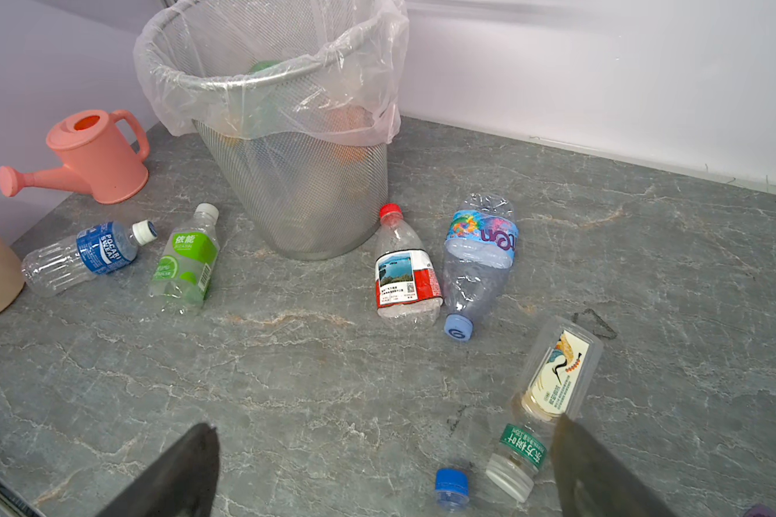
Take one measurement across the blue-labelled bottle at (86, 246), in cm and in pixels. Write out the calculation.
Actual span ≈ 6.2 cm
Opposite edges: (81, 231), (98, 274)
Apparent span = √((98 - 81)² + (274 - 231)²) = 46 px
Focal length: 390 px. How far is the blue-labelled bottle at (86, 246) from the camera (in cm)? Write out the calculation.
Distance = focal length × actual span / apparent span = 390 × 6.2 / 46 = 52.6 cm
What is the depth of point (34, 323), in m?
0.55
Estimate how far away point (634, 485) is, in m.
0.07
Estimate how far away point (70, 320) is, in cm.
54.1
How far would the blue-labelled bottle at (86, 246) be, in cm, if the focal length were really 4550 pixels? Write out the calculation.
Distance = focal length × actual span / apparent span = 4550 × 6.2 / 46 = 613.3 cm
